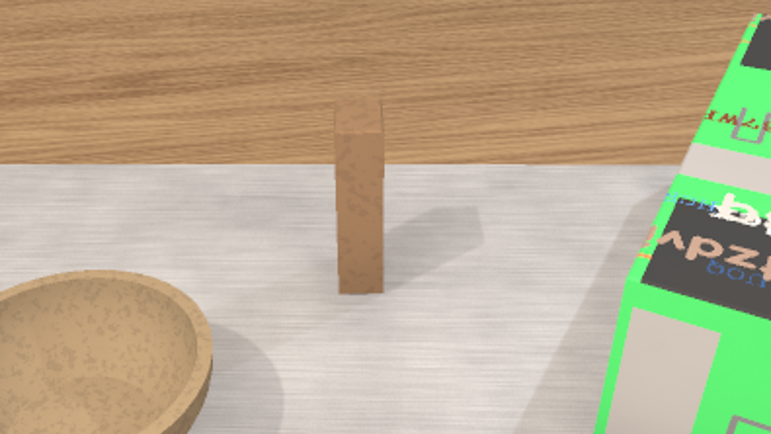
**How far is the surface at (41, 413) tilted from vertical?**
90 deg

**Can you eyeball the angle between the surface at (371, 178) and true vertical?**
0 deg

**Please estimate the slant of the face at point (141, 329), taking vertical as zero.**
33 deg

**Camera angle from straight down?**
56 deg

